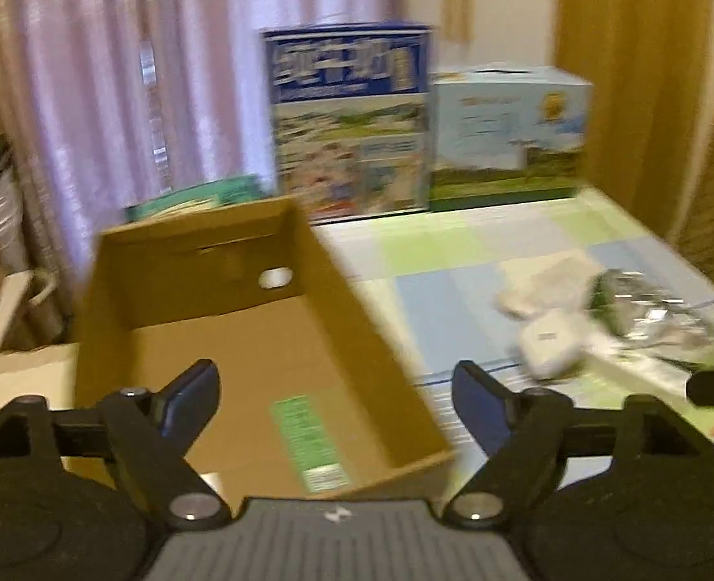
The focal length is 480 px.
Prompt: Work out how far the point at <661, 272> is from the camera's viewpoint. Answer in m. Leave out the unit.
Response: 0.581

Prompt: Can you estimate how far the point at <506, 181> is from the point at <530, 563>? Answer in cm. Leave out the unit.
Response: 72.3

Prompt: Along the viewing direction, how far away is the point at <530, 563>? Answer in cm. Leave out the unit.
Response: 5.1

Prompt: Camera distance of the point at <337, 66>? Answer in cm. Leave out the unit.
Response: 55.9

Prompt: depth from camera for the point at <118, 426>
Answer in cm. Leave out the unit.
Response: 8.2

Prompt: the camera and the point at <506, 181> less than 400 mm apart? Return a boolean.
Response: False

